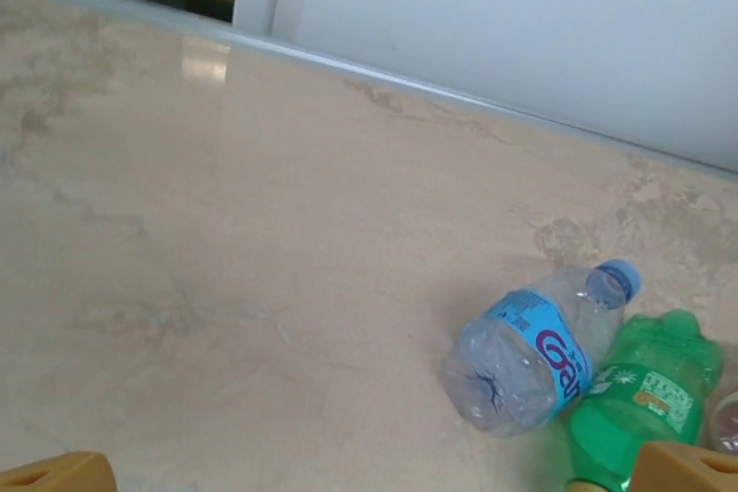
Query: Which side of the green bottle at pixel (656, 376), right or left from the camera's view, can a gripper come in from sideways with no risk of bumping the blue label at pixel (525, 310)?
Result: right
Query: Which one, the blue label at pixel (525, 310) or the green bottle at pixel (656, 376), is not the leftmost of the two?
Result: the green bottle
